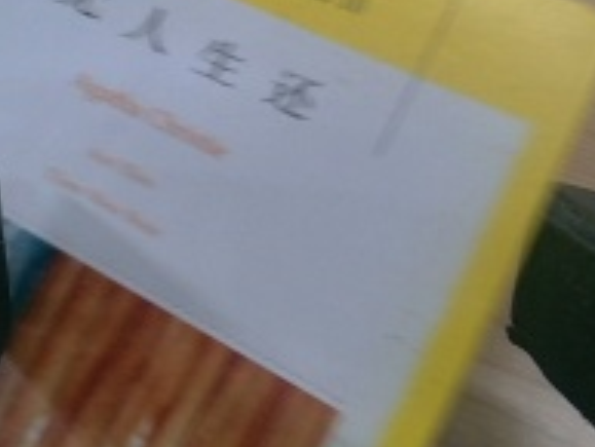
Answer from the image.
Query: How far back from the lens is the cover near (168, 72) in mm? Just the number.
Result: 97
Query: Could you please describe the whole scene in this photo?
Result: A blurry close-up shows a tilted book with a yellow border and a pale panel bearing dark Chinese characters and smaller orange text. Below the text is a picture with reddish-brown stripes. Dark shapes, likely gripper fingers, appear at the left and right edges, and a light, wood-like surface is visible behind.
Query: Pixel (266, 291) is how far from the camera in mm? Just the number.
Result: 97
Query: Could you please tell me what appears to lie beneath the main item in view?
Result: A light, wood-like surface appears to be under the book.
